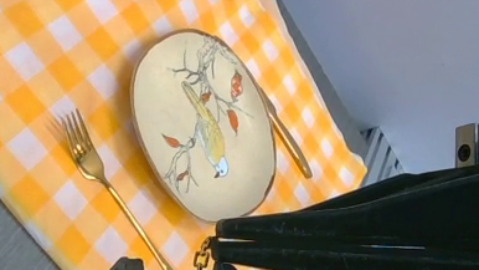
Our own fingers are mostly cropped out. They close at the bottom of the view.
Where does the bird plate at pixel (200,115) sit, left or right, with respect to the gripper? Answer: Right
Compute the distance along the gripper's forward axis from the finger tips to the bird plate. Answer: 31.1 cm
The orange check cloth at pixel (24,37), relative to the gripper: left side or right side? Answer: Left
